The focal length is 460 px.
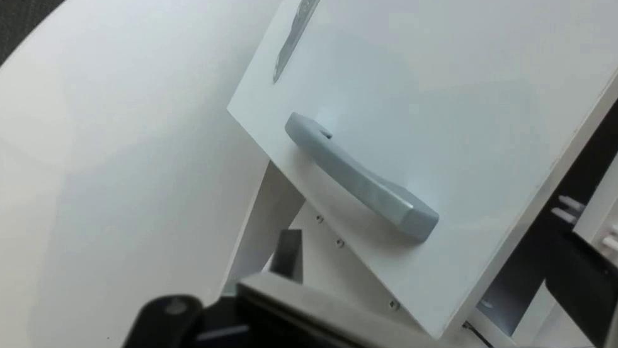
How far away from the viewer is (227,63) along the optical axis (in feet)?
1.47

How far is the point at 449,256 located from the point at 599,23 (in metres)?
0.12

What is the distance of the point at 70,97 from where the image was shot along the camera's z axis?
1.347 feet

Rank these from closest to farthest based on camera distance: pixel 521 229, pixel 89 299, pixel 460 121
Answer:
pixel 521 229, pixel 460 121, pixel 89 299

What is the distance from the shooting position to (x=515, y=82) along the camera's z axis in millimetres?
202

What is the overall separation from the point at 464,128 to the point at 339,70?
110 millimetres

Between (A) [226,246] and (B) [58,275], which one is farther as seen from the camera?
(A) [226,246]

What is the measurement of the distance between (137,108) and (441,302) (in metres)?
0.34

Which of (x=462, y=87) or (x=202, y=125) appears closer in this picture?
(x=462, y=87)

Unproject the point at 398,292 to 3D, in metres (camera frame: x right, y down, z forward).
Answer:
(0.045, 0.060, 0.230)

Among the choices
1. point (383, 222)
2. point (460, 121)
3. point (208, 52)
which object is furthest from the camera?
point (208, 52)

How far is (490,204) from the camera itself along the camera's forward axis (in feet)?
0.66

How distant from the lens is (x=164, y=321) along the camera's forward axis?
0.325ft

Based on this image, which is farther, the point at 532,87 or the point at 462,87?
the point at 462,87

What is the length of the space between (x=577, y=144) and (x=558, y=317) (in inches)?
2.87

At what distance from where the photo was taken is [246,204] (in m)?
0.52

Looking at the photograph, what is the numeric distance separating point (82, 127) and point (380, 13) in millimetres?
287

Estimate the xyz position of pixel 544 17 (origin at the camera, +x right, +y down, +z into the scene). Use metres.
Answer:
(0.103, -0.068, 0.197)

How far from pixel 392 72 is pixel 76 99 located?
28.8 cm

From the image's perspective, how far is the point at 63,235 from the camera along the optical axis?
0.46 m

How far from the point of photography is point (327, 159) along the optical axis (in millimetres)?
253

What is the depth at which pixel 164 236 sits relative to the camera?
502mm

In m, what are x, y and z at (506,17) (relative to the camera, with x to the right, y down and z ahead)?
(0.092, -0.073, 0.212)
